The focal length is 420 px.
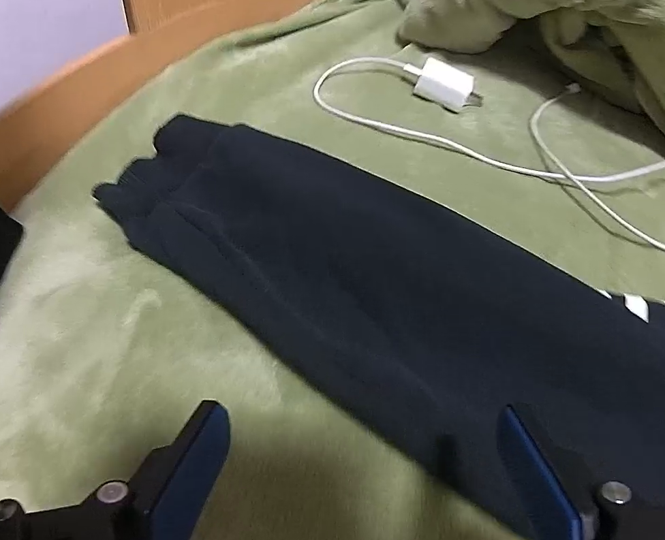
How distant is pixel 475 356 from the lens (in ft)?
0.531

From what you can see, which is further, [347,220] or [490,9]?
[490,9]

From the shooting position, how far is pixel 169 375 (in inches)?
6.45

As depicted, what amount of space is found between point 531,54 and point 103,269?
445 mm

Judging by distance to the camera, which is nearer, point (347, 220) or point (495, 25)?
point (347, 220)

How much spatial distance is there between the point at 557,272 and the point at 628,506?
14.0 centimetres

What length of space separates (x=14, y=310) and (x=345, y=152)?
0.219 metres

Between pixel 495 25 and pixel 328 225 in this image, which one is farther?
pixel 495 25

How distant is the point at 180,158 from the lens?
234 mm

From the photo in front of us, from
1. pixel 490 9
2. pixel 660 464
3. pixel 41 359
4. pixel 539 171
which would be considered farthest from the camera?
pixel 490 9

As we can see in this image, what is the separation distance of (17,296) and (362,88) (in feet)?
0.938

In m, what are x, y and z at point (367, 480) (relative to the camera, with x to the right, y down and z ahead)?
(0.012, 0.078, 0.142)

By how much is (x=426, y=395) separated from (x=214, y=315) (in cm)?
9.8

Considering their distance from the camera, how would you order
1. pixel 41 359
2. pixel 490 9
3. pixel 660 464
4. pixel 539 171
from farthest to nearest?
1. pixel 490 9
2. pixel 539 171
3. pixel 41 359
4. pixel 660 464

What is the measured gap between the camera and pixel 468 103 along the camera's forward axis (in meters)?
0.315

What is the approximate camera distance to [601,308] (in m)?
0.165

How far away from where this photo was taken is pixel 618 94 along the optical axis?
326 millimetres

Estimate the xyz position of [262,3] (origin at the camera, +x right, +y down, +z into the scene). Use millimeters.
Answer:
(-75, -271, 360)

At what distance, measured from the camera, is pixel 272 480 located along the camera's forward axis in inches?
5.54

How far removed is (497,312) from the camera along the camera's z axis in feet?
0.551

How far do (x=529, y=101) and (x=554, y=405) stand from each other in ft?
0.949

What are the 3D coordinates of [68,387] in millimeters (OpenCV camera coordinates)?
(-119, 50, 155)

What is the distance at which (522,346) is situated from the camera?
0.529 ft
